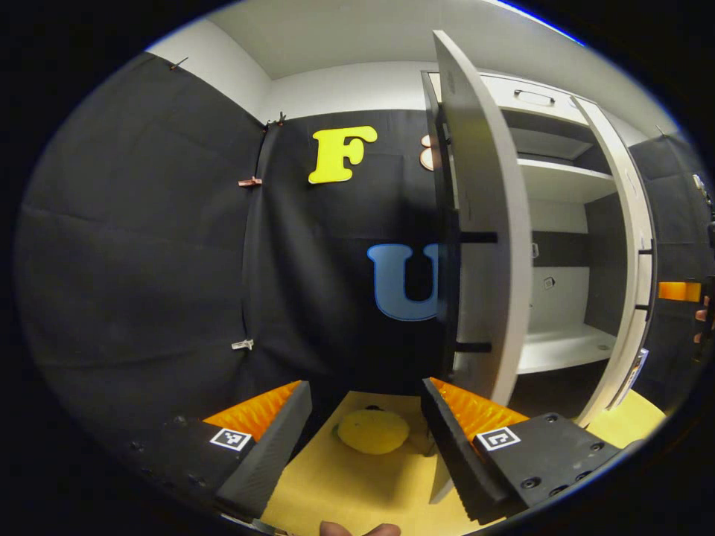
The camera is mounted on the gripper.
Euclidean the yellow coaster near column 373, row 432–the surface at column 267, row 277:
72.7 cm
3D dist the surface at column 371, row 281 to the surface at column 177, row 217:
71.9 cm
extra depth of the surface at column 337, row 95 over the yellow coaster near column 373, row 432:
45.3 cm
